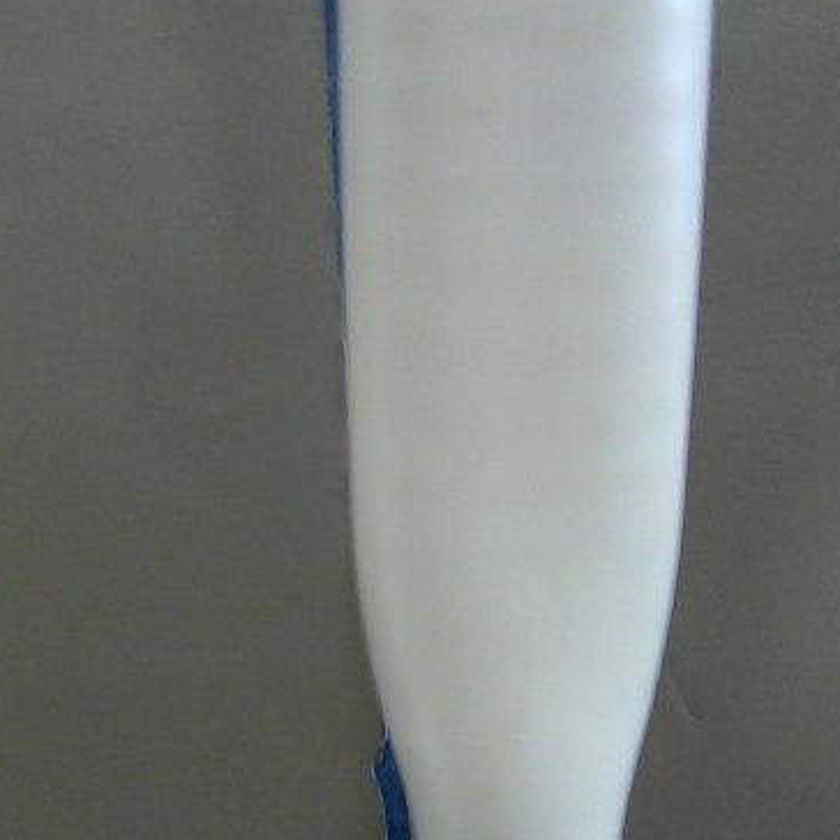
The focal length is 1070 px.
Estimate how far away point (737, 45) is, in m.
0.249
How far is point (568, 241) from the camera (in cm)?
11.0
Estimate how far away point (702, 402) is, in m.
0.263
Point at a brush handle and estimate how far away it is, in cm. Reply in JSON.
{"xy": [522, 58], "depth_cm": 10.8}
